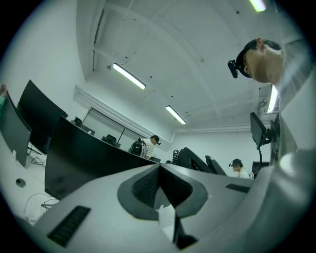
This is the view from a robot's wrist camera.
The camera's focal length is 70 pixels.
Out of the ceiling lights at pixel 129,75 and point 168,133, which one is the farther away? Point 168,133.
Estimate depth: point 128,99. 309.9 centimetres.
